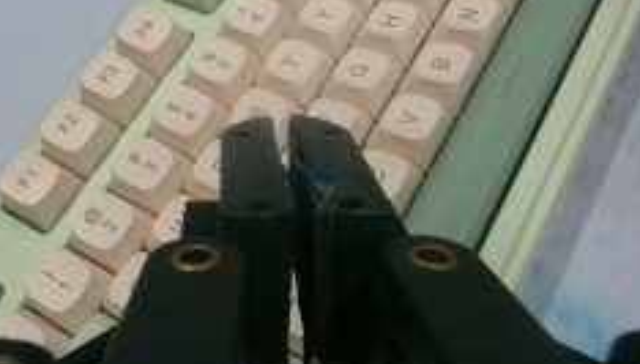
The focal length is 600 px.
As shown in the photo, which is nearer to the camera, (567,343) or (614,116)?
(567,343)

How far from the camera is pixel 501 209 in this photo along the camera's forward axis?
5.86 inches

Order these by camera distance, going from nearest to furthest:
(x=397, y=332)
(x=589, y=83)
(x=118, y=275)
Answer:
(x=397, y=332), (x=118, y=275), (x=589, y=83)

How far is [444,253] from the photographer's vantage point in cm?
8.2

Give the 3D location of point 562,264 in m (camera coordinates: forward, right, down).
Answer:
(0.163, 0.063, 0.022)

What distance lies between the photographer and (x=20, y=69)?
233 mm

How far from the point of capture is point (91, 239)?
0.479ft

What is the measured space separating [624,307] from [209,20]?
14.1cm

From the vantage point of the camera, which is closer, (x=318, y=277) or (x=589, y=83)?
(x=318, y=277)

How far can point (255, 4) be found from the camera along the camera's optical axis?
0.18m

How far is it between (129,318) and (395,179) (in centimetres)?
9.4

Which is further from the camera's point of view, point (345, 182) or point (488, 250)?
point (488, 250)

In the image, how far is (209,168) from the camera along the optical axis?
0.16 meters

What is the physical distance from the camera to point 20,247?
15.5 centimetres

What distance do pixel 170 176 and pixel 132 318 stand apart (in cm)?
9.4

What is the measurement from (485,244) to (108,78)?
113 millimetres

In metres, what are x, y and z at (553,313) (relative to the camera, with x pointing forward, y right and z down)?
(0.157, 0.059, 0.033)

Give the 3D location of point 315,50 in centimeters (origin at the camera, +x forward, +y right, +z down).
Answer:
(17.2, -0.2, -3.7)

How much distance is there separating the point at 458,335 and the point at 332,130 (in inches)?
2.05

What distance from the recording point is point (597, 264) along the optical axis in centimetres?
16.2

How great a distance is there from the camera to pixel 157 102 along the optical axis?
0.17m

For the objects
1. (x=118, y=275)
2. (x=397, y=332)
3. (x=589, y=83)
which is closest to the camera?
(x=397, y=332)
